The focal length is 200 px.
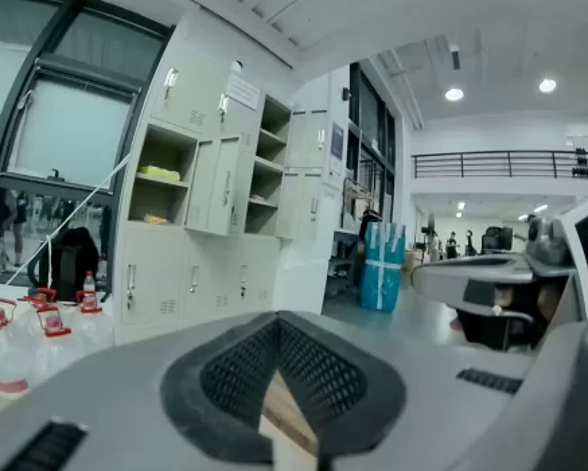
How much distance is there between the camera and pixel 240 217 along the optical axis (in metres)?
1.069

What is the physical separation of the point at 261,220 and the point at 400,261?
1446mm

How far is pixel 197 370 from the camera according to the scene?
5.8cm

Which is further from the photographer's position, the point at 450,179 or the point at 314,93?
the point at 450,179

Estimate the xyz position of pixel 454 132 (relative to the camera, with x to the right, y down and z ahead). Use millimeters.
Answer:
(5153, -3077, 5092)

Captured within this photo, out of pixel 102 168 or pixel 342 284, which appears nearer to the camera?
pixel 102 168

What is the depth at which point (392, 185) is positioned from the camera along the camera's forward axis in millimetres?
5609

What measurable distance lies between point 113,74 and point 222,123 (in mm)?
1041

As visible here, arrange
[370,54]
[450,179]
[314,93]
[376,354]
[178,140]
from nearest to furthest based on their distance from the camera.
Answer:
[376,354] < [178,140] < [370,54] < [314,93] < [450,179]

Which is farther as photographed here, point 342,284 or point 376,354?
point 342,284

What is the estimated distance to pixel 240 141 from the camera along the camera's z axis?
29.62 inches

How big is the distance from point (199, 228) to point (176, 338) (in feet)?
2.698

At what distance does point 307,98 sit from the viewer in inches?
79.20

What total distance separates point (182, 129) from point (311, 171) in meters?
0.773

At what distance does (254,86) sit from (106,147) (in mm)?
1120

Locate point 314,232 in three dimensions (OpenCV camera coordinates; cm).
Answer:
(12.1, -1.9, 121.6)

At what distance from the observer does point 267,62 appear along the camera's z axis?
5.029 feet

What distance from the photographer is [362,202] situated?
373.0 centimetres

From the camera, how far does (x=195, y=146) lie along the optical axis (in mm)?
859

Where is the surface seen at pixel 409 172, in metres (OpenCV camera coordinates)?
(3.695, -1.895, 5.840)

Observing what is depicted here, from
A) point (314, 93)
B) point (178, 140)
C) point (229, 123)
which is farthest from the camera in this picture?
point (314, 93)

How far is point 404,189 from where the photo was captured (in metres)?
5.568

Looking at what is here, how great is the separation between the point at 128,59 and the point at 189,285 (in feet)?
5.958
